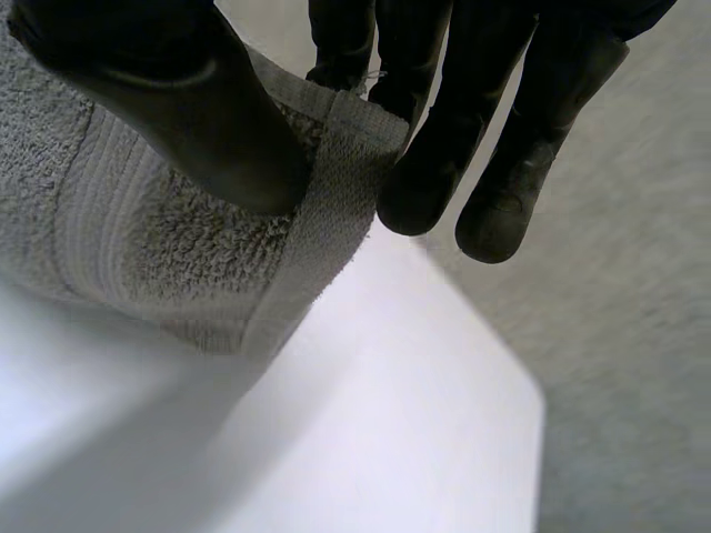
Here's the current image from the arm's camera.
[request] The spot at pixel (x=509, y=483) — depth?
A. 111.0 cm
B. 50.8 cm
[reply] B
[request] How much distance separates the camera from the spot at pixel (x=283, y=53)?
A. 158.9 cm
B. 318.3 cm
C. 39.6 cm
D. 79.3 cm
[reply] D
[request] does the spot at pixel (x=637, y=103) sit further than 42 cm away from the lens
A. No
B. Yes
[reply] B
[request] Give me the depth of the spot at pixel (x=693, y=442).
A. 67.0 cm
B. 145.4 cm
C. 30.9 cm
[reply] A
